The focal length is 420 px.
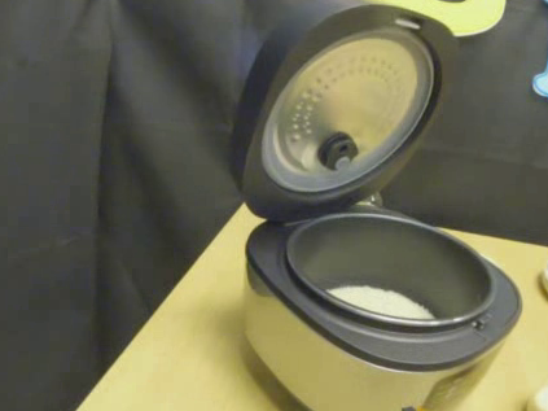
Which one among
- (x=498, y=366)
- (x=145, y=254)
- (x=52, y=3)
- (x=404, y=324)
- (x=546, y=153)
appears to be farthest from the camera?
(x=145, y=254)

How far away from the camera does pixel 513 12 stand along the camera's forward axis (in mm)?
687

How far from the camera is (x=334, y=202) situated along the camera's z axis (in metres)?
0.485

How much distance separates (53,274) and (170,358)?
529 millimetres

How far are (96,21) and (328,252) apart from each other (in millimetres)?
781

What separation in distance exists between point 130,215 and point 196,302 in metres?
0.540

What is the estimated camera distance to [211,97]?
2.904 ft

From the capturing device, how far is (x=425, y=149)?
2.743ft

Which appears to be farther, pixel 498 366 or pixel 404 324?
pixel 498 366

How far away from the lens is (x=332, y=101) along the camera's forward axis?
405 mm

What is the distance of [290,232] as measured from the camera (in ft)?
1.440

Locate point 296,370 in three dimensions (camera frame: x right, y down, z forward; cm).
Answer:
(1.8, 16.3, 33.4)

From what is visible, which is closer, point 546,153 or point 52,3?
point 52,3

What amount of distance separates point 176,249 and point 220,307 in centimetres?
51.1

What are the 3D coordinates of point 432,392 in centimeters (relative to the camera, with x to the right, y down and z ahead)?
(12.5, 16.9, 28.2)

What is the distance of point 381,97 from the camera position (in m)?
0.434

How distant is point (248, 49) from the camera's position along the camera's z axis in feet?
2.750

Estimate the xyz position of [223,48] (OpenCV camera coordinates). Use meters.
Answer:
(-0.113, -0.384, 0.831)

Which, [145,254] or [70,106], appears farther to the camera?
[145,254]

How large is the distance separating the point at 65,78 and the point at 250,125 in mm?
642

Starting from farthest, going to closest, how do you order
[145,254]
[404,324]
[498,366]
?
[145,254], [498,366], [404,324]

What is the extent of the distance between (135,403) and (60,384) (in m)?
0.655

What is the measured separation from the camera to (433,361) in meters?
0.270
